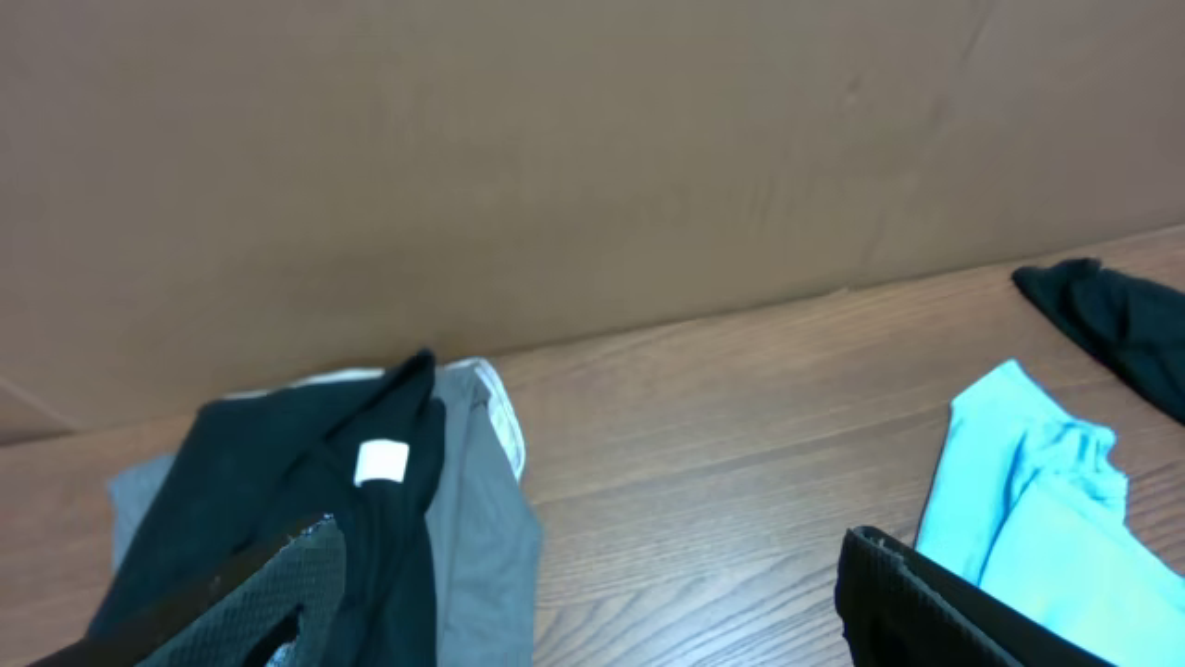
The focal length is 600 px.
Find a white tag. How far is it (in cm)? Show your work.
Location: (380, 453)
Opposite edges: (358, 463), (406, 463)
Apparent size = 406 - 358 = 48 px
Actual size ≈ 3.0 cm
Distance = focal length × actual size / apparent size = 600 × 3.0 / 48 = 37.5 cm
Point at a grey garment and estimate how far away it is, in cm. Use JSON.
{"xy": [484, 525], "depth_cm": 43.2}
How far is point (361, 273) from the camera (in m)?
0.49
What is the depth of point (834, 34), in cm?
42.2
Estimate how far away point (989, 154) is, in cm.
56.6
